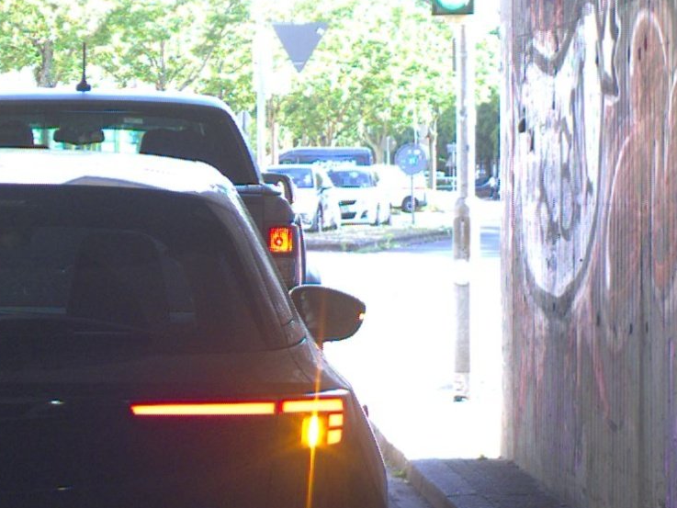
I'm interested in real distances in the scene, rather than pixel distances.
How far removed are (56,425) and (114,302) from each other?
336 mm

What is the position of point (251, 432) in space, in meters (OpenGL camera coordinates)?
(-0.16, -0.33, -5.93)

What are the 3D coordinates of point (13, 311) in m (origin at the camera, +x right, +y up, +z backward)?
(-0.61, -0.11, -5.93)

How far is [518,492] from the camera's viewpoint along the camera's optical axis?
1372 centimetres

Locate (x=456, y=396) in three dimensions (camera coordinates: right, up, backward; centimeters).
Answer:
(73, -88, -1967)

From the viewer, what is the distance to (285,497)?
5882 millimetres

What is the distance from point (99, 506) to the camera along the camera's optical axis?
5.83 m

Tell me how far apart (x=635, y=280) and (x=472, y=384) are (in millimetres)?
8578

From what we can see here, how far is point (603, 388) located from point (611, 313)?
1.10 ft

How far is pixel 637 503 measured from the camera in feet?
39.3

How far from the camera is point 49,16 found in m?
69.3

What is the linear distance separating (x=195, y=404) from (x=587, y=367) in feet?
24.5

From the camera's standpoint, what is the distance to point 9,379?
582cm

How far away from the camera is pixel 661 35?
11.4 m

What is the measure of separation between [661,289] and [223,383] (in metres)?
5.68

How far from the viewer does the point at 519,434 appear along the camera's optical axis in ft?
55.2

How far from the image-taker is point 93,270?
578 centimetres
